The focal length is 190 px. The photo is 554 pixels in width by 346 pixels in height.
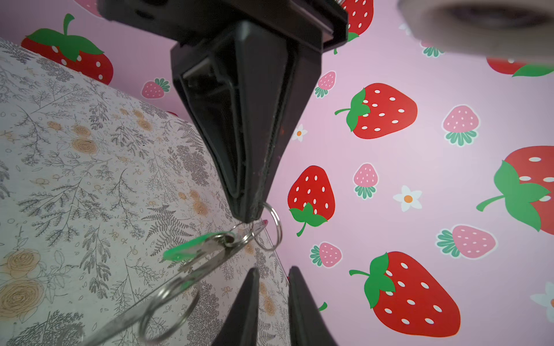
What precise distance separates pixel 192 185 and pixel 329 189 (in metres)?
0.41

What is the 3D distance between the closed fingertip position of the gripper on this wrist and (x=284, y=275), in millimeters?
585

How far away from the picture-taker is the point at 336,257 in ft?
1.87

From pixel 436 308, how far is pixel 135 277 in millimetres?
616

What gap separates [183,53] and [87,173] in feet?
1.36

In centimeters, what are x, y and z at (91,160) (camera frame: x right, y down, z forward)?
(-36.0, -1.5, 38.2)

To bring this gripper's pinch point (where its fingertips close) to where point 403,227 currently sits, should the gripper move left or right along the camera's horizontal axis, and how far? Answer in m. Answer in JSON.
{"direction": "right", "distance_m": 0.334}

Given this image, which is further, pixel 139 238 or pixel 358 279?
pixel 358 279

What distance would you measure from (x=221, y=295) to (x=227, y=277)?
4.3cm

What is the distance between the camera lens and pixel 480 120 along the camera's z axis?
455 mm

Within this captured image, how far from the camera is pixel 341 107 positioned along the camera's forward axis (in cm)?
65.4

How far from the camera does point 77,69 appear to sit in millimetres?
536

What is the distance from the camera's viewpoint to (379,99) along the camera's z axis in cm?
59.2

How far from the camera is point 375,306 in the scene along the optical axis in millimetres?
496

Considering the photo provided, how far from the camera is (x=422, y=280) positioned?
0.46m

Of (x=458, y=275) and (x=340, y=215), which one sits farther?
(x=340, y=215)

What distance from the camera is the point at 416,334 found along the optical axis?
1.456 ft

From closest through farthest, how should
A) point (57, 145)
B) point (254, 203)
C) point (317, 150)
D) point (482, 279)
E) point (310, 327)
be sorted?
point (310, 327) < point (254, 203) < point (57, 145) < point (482, 279) < point (317, 150)

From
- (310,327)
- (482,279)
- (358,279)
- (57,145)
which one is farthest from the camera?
(358,279)

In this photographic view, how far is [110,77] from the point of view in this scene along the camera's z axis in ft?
1.90

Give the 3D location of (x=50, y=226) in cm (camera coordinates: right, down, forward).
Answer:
(-32.2, 7.9, 27.9)

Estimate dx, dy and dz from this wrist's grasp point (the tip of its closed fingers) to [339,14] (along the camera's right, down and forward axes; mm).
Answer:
(34, -124, 4)

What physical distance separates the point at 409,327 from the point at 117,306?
0.59 meters

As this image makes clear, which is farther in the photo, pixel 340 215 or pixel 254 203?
pixel 340 215

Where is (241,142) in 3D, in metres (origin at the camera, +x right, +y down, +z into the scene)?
(-0.014, -0.010, 0.083)

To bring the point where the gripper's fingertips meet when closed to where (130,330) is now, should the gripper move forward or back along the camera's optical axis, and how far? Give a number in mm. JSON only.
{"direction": "forward", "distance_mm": 179}

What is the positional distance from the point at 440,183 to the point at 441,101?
0.666 ft
